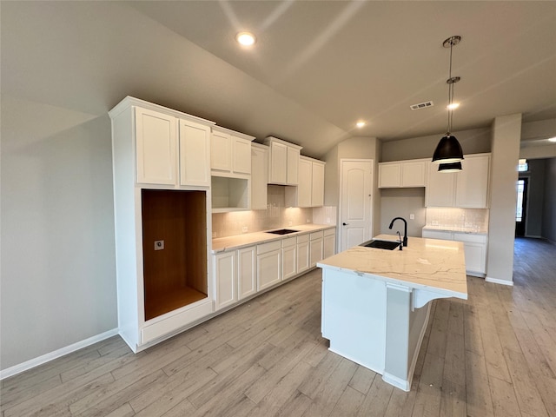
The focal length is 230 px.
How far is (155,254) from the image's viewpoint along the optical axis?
2889mm

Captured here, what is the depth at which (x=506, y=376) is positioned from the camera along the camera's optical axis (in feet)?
6.25

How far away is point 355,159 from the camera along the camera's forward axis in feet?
16.8

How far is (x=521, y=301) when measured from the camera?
3.27 meters

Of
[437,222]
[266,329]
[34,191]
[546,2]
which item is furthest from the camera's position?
[437,222]

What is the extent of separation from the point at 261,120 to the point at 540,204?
10.9 m

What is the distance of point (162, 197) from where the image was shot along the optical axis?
289 centimetres

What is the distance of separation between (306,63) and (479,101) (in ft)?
8.87

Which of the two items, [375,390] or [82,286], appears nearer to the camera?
[375,390]

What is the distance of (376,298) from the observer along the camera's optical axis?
1.95 m

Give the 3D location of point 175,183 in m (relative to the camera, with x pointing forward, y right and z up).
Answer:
(2.33, -1.04, 0.25)

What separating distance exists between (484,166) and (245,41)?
4.63m

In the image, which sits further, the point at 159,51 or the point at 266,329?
the point at 266,329

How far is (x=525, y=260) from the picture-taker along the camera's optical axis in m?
5.43

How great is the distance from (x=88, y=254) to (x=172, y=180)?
1.13m

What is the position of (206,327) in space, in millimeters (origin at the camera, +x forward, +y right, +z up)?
(2658, -836, -1393)

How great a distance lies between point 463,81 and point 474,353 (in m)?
2.97

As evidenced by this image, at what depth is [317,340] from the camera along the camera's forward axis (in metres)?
2.41

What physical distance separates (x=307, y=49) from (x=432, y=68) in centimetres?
140

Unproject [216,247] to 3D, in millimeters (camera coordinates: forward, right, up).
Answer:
(2893, -777, -491)

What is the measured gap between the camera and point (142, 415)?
1578mm

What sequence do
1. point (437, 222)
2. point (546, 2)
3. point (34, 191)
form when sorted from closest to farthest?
point (546, 2), point (34, 191), point (437, 222)

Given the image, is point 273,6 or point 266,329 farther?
point 266,329
